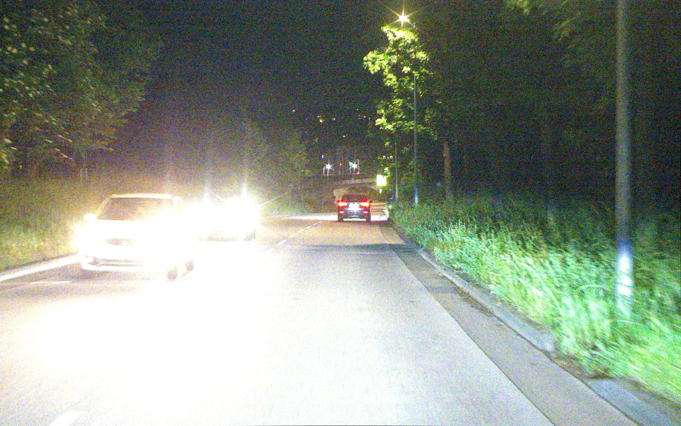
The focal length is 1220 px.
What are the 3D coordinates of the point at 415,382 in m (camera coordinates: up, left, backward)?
(-1.41, -0.63, -9.92)

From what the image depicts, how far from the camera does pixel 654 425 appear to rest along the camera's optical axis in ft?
25.4

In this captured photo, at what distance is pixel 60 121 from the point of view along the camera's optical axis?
29.0 metres

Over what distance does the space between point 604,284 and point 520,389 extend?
3.34 metres

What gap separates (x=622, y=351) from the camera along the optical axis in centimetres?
1055

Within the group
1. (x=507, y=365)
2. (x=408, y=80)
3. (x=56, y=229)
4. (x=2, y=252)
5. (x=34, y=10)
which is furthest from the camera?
(x=408, y=80)

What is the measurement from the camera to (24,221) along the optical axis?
1061 inches

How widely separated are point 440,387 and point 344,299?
316 inches

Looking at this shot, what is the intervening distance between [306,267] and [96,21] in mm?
8829

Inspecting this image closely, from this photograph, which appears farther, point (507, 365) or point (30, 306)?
point (30, 306)

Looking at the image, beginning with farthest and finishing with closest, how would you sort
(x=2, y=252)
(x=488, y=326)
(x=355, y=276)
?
1. (x=355, y=276)
2. (x=2, y=252)
3. (x=488, y=326)

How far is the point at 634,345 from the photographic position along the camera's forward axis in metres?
10.3

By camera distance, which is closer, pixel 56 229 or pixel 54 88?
pixel 56 229

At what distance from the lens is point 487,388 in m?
9.59

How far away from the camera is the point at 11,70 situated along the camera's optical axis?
1064 inches

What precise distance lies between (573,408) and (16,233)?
15.0 meters

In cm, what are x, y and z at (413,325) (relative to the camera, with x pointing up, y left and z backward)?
(-135, -87, -1413)

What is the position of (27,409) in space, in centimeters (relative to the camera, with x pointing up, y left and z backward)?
(-140, 217, -850)

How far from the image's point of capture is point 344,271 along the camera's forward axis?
23702 millimetres

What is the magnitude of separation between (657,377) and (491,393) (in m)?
1.39

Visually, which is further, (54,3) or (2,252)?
(54,3)

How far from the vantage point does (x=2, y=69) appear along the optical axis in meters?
26.8

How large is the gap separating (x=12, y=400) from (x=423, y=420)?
3.00m
